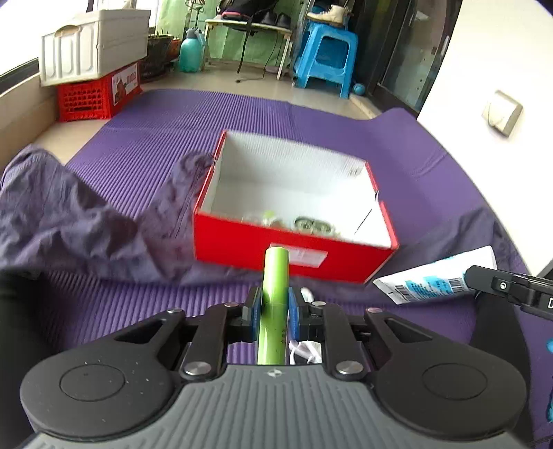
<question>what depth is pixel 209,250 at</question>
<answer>Roughly 35.1 centimeters</answer>
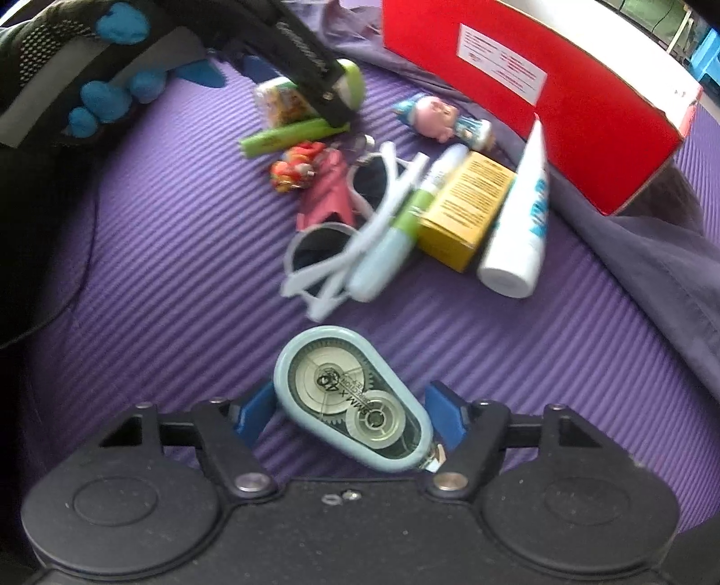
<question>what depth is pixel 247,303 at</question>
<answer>Roughly 18.6 centimeters</answer>
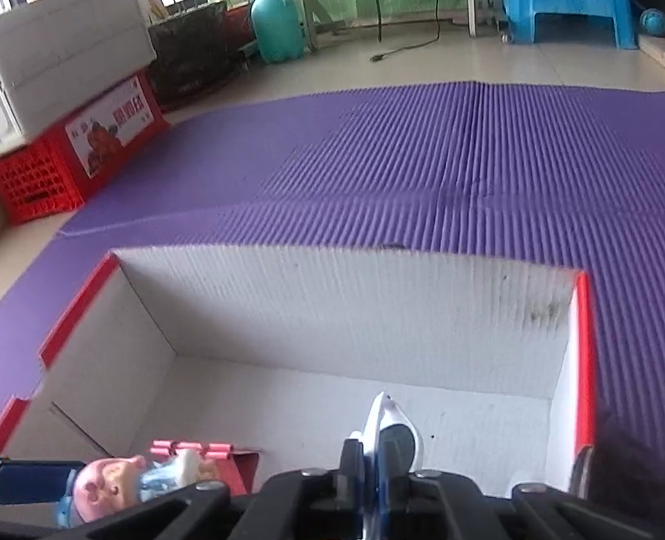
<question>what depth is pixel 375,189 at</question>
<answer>Roughly 54.2 centimeters</answer>
